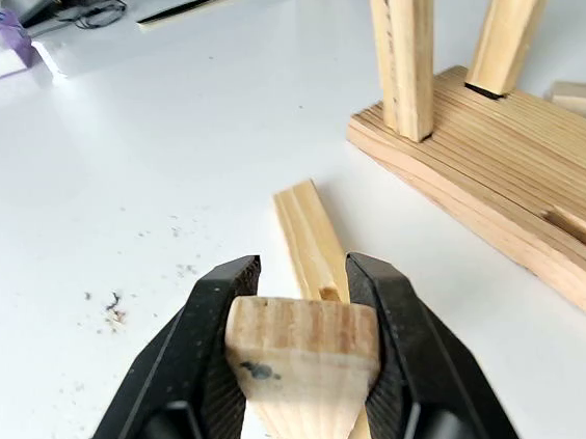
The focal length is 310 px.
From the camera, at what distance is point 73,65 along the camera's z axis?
47.8 centimetres

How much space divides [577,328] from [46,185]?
1.390 ft

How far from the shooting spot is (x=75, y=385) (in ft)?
0.592

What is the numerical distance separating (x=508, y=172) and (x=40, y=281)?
342 mm

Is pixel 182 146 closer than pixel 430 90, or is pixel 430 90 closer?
pixel 430 90

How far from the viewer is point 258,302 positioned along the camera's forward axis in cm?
6.7

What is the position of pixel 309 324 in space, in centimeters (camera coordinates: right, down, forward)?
(0.3, 2.2, 6.3)

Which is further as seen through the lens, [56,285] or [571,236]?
[56,285]

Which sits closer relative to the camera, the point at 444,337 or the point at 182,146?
the point at 444,337

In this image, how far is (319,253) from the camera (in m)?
0.195

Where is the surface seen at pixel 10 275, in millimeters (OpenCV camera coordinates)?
(-215, 43, 239)

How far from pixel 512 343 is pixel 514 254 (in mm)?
57

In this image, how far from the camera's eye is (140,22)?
1.833 feet

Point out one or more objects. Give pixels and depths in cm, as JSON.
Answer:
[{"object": "spare crossbar", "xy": [301, 362], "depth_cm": 6.2}]

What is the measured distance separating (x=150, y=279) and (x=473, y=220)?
0.747 feet

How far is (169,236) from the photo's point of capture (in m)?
0.247

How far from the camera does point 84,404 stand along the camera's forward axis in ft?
0.567

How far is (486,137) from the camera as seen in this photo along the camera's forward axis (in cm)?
24.1
